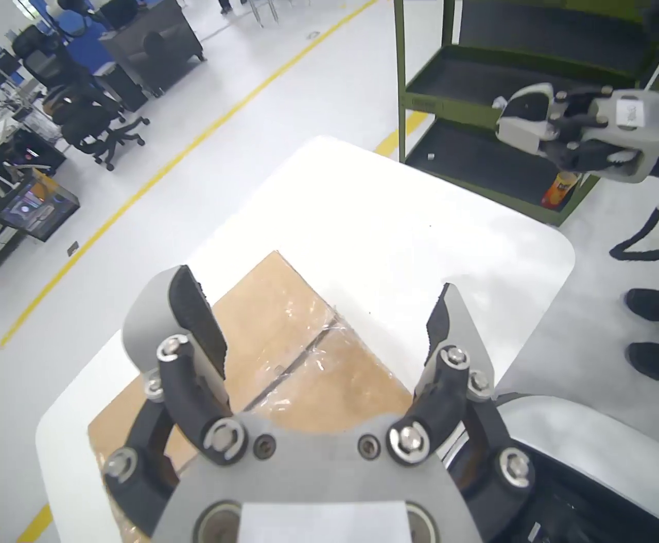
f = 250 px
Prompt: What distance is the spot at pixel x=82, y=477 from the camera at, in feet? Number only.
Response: 1.4

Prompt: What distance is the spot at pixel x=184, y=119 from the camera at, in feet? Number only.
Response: 7.4

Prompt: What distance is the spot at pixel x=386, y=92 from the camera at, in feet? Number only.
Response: 5.4

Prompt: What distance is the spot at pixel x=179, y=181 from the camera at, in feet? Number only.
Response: 6.0

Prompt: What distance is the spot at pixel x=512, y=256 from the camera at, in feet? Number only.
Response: 1.2

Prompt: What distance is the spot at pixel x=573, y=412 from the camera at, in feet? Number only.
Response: 1.6

